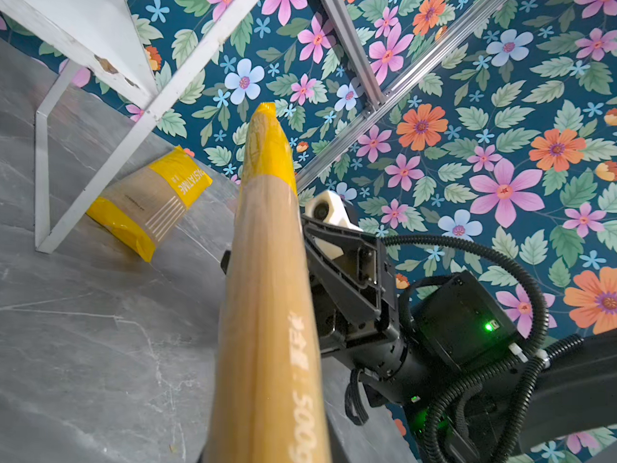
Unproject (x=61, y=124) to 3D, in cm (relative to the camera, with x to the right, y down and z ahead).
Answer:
(-31.4, -12.7, 37.5)

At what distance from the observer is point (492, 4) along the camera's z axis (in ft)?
2.75

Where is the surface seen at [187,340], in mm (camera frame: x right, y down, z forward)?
(-132, 109, 327)

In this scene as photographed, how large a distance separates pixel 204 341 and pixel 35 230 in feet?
0.63

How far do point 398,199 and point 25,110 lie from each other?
75.2 centimetres

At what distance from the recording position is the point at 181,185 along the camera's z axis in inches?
18.90

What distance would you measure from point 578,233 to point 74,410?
0.83 metres

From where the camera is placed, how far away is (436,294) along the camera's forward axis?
0.29 meters

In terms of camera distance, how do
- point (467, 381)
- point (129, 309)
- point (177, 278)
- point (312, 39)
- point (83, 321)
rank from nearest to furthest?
point (83, 321)
point (467, 381)
point (129, 309)
point (177, 278)
point (312, 39)

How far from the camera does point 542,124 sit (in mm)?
745

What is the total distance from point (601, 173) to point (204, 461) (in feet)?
2.83

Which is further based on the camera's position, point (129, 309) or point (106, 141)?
point (106, 141)

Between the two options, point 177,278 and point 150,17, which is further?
point 150,17

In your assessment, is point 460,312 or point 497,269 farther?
point 497,269

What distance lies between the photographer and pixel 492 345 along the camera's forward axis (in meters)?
0.27

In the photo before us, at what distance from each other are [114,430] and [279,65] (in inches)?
25.88

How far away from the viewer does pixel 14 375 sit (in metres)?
0.18

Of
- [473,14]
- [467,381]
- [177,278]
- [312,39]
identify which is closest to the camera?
[467,381]

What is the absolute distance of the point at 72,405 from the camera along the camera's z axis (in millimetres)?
202

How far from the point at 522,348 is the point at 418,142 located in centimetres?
66.8

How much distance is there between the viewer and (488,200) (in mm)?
758

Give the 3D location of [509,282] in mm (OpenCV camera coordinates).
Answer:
(407, 100, 703)

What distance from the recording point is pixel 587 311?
0.64 metres
